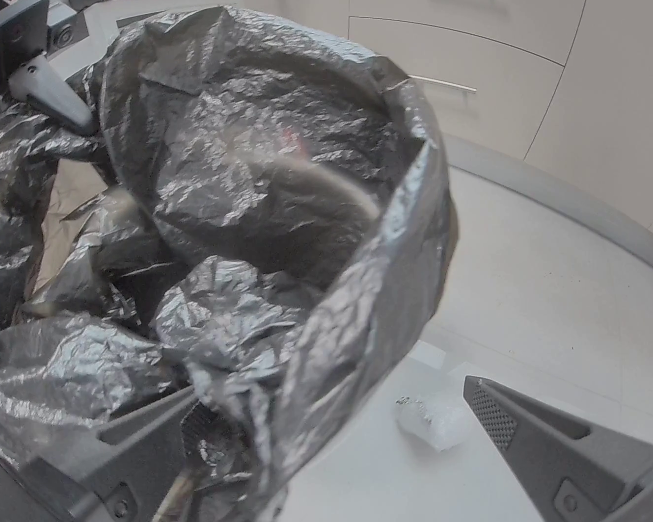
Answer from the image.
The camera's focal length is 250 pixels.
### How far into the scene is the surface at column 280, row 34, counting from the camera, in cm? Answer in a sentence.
Relative to the camera, the surface at column 280, row 34 sits at a depth of 9.3cm.

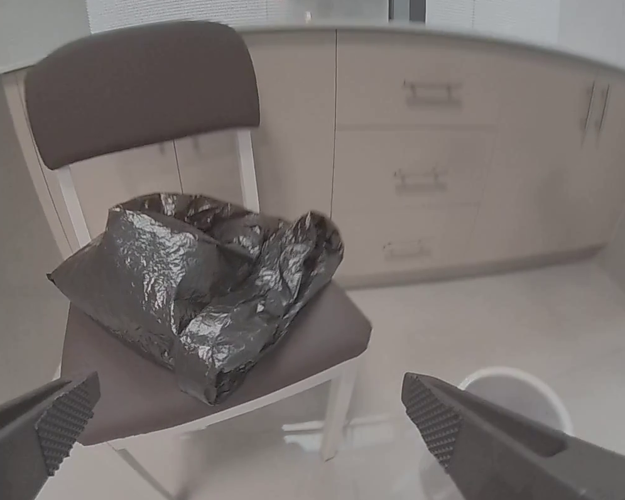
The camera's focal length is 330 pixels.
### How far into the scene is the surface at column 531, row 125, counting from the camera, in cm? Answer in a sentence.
Relative to the camera, the surface at column 531, row 125 sits at a depth of 79.5cm.

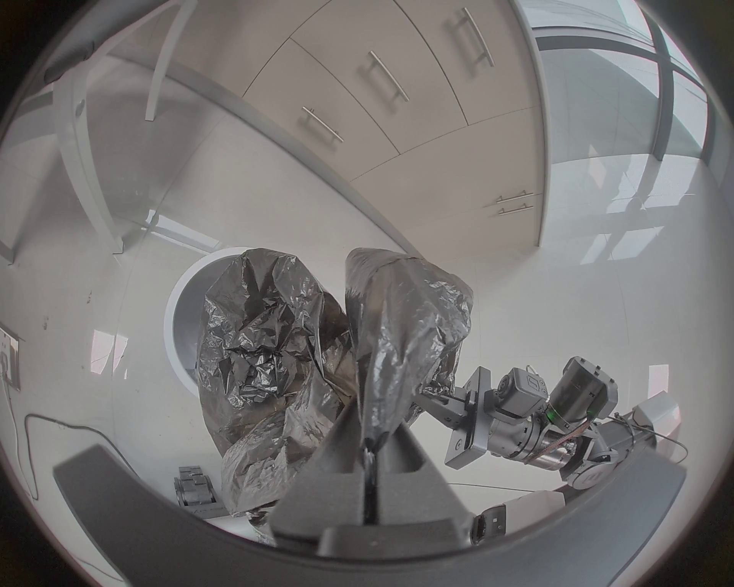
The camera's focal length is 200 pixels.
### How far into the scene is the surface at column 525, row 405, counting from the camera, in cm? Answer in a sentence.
Relative to the camera, the surface at column 525, row 405 sits at a depth of 12.5cm.

